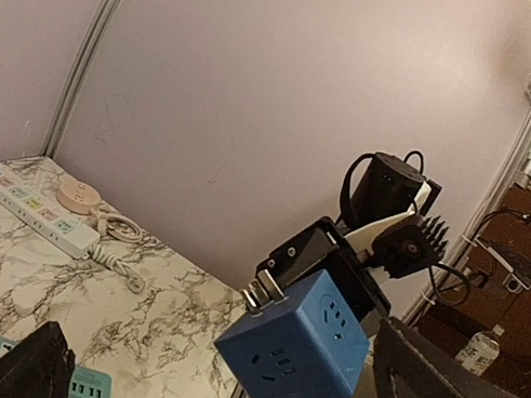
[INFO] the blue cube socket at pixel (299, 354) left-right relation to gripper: right
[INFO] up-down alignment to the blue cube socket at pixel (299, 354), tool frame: down 6.7cm
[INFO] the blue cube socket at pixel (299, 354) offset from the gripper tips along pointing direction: 4.1cm
